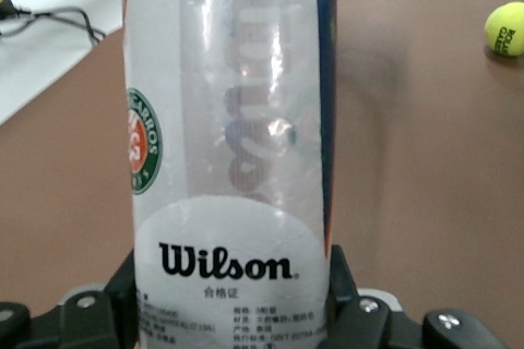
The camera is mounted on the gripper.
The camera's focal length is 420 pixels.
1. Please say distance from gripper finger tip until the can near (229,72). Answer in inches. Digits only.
4
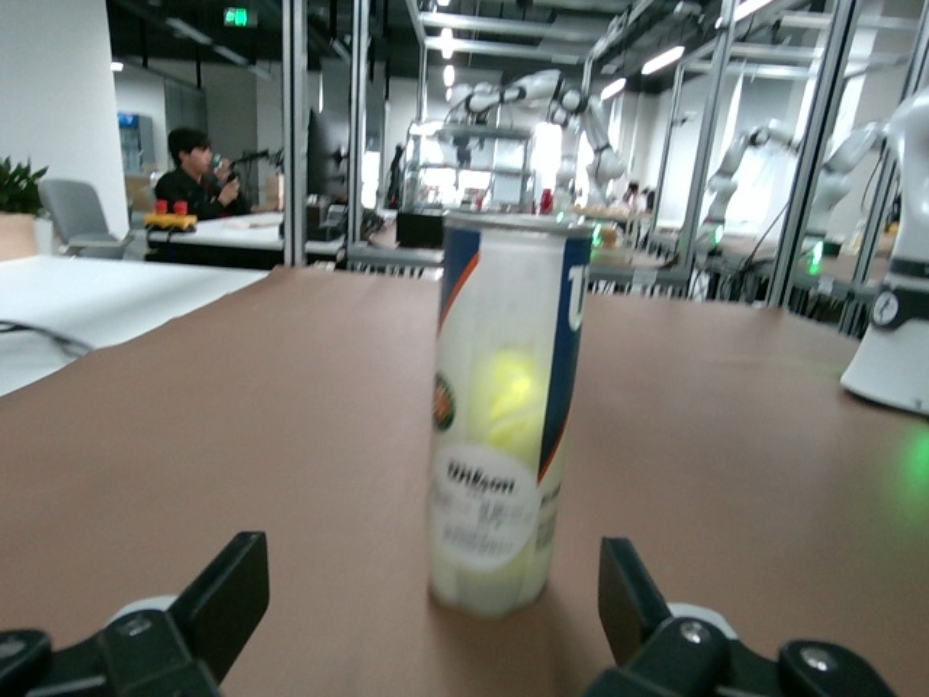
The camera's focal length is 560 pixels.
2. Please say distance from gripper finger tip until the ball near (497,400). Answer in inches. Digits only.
4
